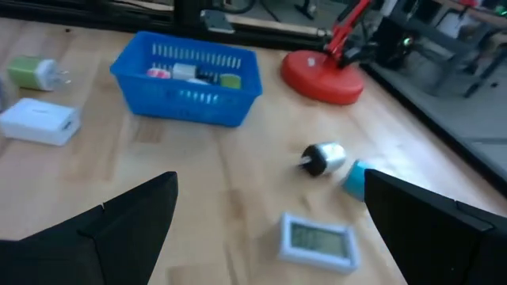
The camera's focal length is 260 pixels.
**Is the basket at [159, 97] sitting left or right of the fingertips?**
left

**Advance the TCP 83 millimeters along its approach direction: would it remain short of the white charger at [37, 121]?**
Yes.

**Is the white charger at [37, 121] located at the right of the gripper, in this picture?**
No.

**What's the approach-axis offset to the basket at [159, 97] from the fingertips? (Unit: millimeters) Digits only.**
174

